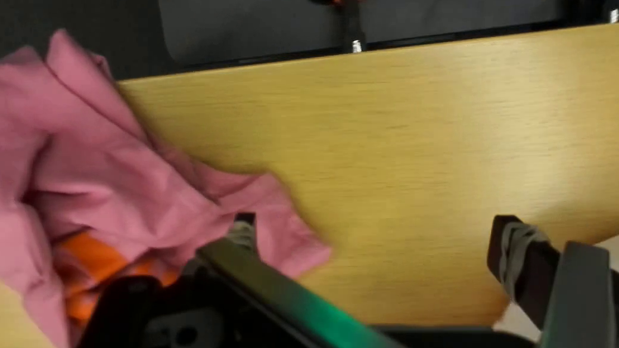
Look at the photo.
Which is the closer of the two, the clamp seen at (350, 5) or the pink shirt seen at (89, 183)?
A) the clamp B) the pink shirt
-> B
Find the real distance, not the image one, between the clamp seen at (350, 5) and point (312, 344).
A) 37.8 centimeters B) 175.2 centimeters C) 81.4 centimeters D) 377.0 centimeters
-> A
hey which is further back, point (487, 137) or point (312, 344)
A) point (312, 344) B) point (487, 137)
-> B
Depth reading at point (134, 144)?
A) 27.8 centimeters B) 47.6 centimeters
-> A
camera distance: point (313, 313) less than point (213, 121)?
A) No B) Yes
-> B
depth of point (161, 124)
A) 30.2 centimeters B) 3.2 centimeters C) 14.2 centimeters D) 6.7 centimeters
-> A
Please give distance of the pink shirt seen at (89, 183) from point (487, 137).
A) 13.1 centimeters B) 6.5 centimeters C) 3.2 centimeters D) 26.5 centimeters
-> D
